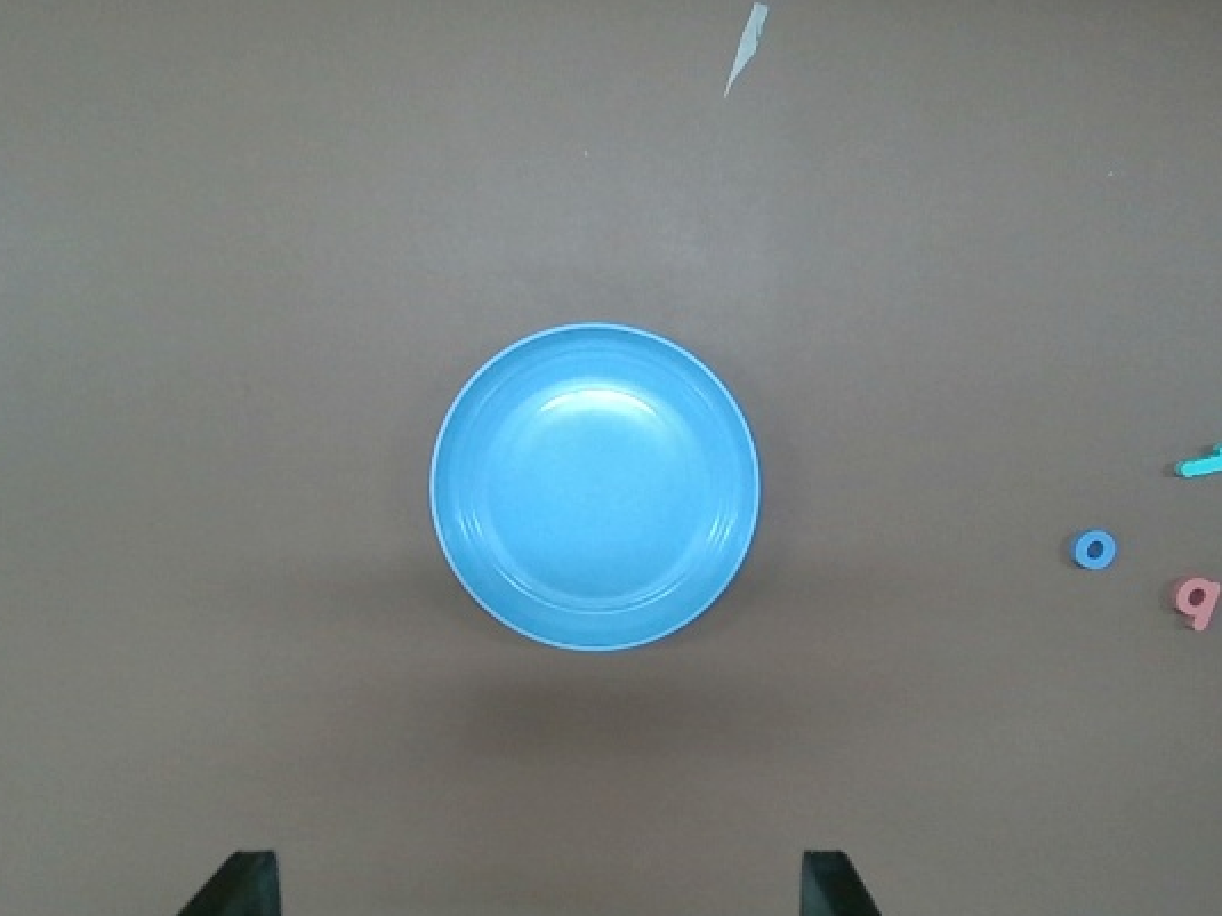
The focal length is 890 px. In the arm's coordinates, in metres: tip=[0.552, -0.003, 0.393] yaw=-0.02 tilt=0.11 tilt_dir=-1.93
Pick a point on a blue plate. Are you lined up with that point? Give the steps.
Blue plate: at (595, 473)
Where the gripper would land: (605, 515)
Error right in the image ≈ -0.006 m
Error up in the image ≈ 0.026 m
Image right, in the arm's axes = (cos(yaw), sin(yaw)) = (cos(-0.02), sin(-0.02)) = (1.000, -0.020)
Image up, in the arm's axes = (-sin(yaw), cos(yaw)) = (0.020, 1.000)
Move = error right × image right + error up × image up = -0.006 × (1.000, -0.020) + 0.026 × (0.020, 1.000) = (-0.005, 0.026) m
New position = tip + move = (0.552, -0.003) + (-0.005, 0.026) = (0.547, 0.023) m
Length of the move = √((-0.005)² + 0.026²) = 0.026 m
Lined up (within 0.02 m)? 0.026 ≥ 0.02, so no
